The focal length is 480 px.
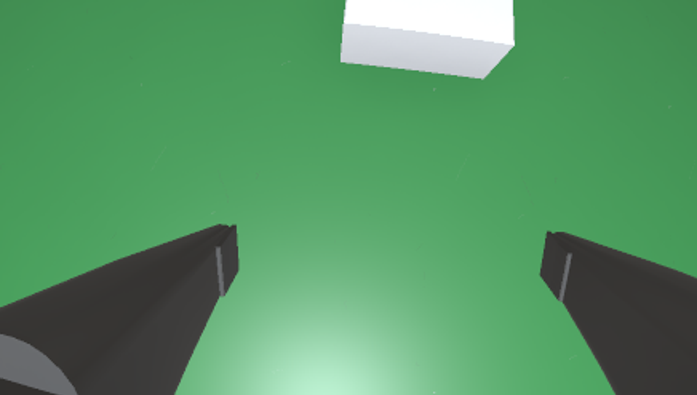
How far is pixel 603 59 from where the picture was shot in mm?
292

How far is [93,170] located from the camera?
0.27 metres

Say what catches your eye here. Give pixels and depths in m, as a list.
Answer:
- box [427,10]: 0.230 m

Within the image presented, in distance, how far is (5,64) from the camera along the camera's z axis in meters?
0.27

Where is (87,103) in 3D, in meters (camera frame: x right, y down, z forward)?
(-0.168, -0.057, 0.273)

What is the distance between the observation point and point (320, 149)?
277mm

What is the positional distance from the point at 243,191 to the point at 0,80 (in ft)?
0.66

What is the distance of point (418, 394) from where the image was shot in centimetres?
26.6

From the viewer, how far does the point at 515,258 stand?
276mm

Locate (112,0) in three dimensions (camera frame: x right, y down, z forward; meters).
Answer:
(-0.162, -0.130, 0.281)

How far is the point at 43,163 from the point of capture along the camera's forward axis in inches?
10.56

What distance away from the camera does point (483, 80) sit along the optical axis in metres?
0.29
